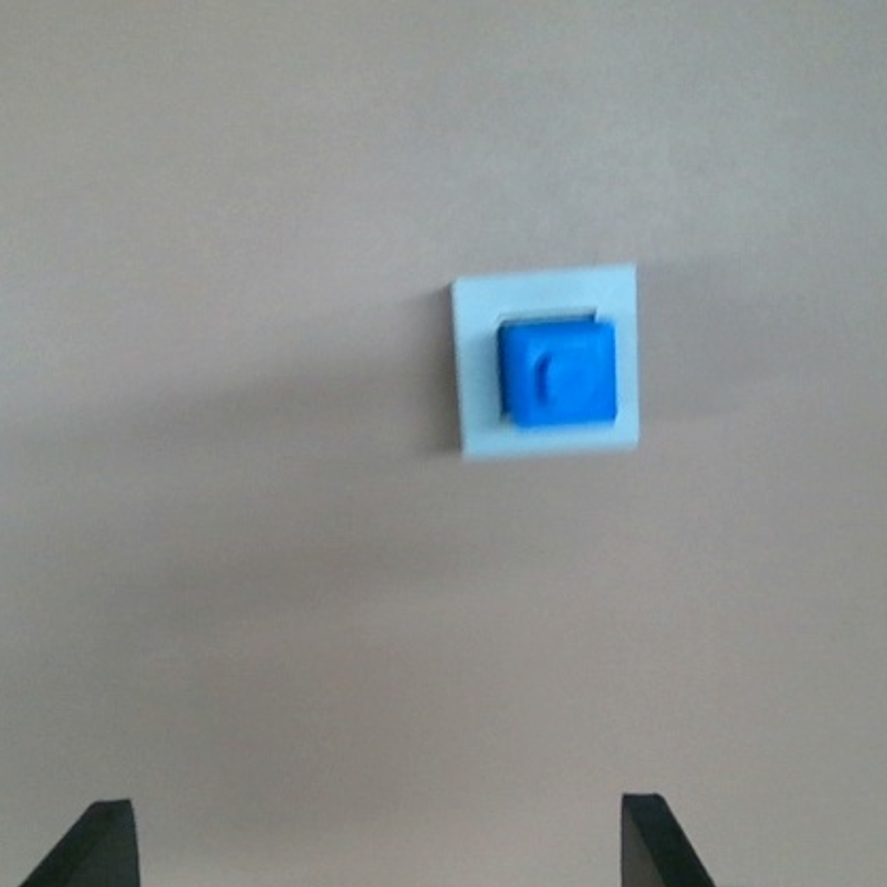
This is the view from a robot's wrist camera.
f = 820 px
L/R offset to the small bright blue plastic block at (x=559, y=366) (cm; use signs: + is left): -6.6
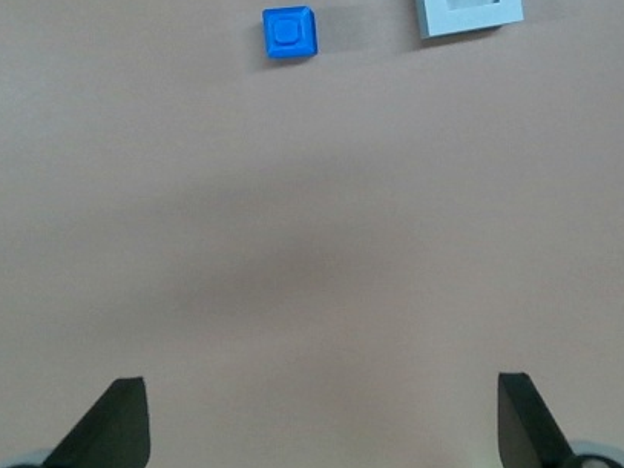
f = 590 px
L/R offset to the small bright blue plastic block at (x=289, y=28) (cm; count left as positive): +6.4
